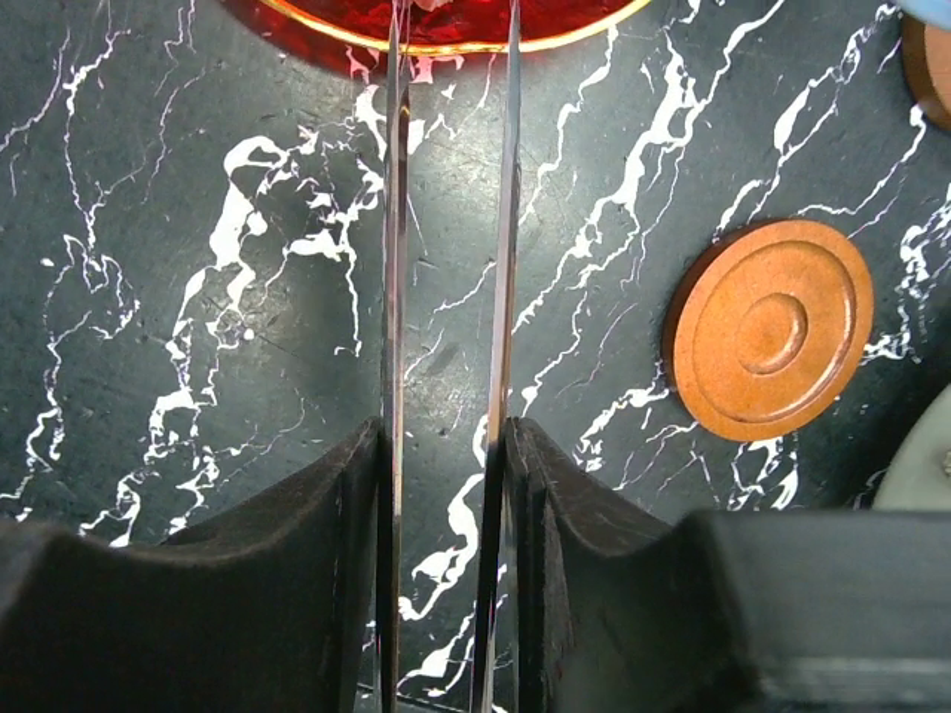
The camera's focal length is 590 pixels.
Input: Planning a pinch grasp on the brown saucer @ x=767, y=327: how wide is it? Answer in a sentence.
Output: It measures about 109 millimeters.
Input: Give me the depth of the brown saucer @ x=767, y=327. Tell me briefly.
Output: Approximately 282 millimeters.
